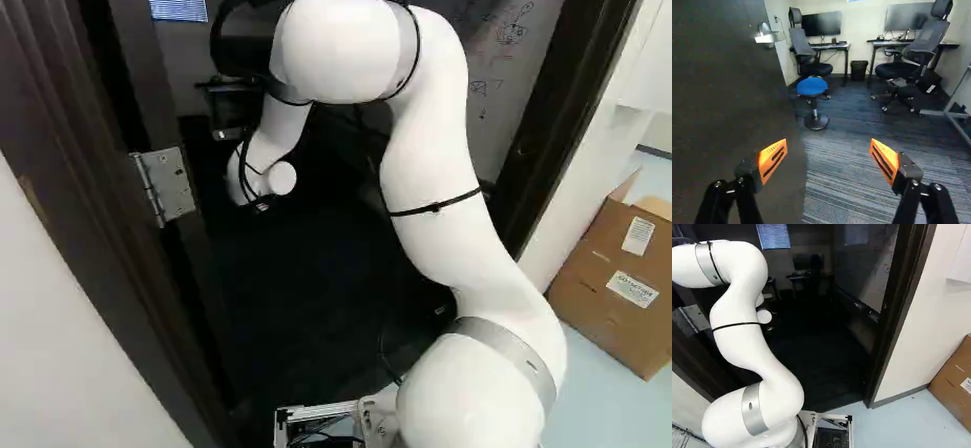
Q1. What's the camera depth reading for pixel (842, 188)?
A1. 0.88 m

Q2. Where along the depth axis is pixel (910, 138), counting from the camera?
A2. 1.22 m

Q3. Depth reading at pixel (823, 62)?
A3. 2.86 m

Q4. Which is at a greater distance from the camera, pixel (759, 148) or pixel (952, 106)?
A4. Pixel (952, 106)

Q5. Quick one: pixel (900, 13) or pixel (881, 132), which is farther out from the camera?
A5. Pixel (900, 13)

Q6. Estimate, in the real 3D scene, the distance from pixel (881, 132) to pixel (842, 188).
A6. 0.79 m

